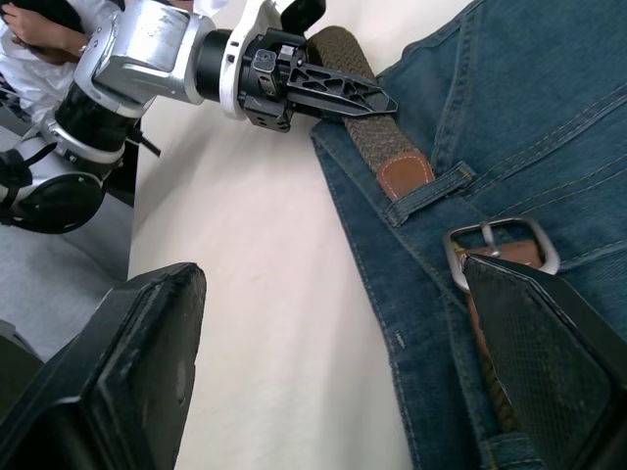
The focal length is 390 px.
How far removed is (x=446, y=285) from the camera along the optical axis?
0.18 meters

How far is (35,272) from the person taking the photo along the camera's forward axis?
46.3 centimetres

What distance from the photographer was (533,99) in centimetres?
20.1

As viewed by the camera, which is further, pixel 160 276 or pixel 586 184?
pixel 586 184

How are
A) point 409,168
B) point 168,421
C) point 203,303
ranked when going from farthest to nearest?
point 409,168, point 203,303, point 168,421

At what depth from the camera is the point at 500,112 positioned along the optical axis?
20.9 cm

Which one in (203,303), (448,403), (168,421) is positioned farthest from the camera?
(448,403)

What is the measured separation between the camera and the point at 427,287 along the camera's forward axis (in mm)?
183

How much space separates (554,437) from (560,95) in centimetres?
18.5

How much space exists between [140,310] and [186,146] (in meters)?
0.41

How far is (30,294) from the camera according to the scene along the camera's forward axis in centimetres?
44.8

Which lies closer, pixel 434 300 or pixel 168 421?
pixel 168 421

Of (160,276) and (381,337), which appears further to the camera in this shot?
(381,337)

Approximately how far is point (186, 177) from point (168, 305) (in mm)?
358

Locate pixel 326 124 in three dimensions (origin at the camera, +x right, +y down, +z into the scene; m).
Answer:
(0.010, -0.078, 0.280)

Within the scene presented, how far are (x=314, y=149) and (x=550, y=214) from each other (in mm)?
165

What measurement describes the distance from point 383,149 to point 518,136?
0.07m

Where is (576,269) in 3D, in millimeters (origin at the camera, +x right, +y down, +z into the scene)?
(104, 15, 149)

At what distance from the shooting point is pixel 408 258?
19.8cm

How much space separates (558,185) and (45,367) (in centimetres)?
19.7

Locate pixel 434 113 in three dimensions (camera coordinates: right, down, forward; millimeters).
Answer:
(75, -73, 235)

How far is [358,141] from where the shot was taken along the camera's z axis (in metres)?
0.25

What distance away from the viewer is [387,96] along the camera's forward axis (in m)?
0.24
